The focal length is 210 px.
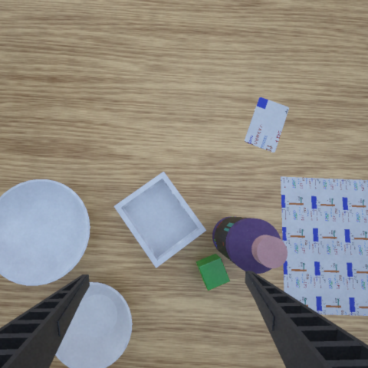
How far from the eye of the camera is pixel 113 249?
0.321 meters

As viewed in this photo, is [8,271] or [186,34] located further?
[186,34]

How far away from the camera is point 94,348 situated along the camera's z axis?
11.43 inches

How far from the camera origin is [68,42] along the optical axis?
0.358 meters

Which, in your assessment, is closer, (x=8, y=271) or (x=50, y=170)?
(x=8, y=271)

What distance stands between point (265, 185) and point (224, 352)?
0.260 meters

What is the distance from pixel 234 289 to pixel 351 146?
0.309 meters

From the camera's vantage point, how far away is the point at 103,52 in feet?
1.185

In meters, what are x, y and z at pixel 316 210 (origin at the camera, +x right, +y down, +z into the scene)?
(0.212, 0.043, 0.354)

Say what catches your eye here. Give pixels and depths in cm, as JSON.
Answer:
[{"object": "card", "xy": [267, 124], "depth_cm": 36.6}, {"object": "tray", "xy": [159, 219], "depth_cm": 32.9}, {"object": "bottle", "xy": [250, 243], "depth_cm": 22.7}, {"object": "cube", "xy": [212, 271], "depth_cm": 29.6}, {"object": "bowl", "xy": [96, 330], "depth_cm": 30.1}]

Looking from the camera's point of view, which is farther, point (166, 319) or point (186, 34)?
point (186, 34)

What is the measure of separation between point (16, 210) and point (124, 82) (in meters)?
0.264

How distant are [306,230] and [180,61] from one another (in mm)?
352

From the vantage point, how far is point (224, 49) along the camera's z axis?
1.245 feet

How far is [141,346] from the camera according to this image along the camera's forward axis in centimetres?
30.7

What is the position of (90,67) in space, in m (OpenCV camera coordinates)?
(-0.163, -0.200, 0.356)

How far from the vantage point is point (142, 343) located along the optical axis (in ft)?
1.008

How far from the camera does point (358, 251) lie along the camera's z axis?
35.1 cm
